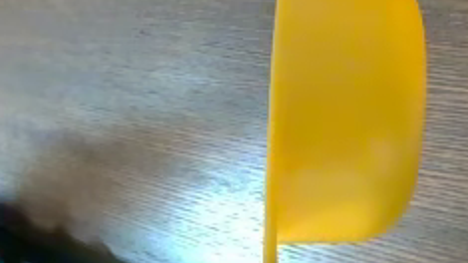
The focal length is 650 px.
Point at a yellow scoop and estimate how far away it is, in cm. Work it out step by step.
Location: (351, 62)
Endpoints: (268, 123), (422, 131)
Span in pixels = sqrt((422 - 268)**2 + (131 - 123)**2) = 154 px
True span ~ 2.5 cm
Depth = focal length * true span / span in pixels = 650 * 2.5 / 154 = 10.6 cm
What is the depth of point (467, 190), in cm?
21.9
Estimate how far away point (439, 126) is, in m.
0.22
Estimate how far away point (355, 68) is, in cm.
10.1
